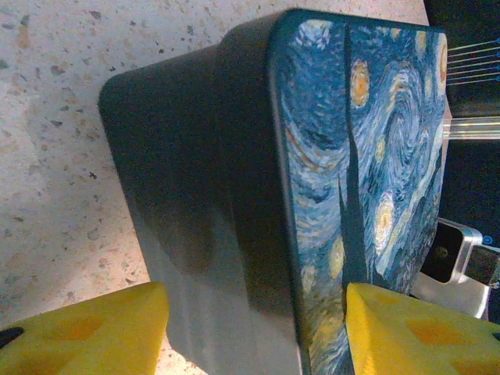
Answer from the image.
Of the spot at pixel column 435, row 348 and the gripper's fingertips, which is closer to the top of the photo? the gripper's fingertips
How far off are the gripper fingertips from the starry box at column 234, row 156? 5.0 centimetres
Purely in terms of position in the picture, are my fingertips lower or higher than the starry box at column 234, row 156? lower
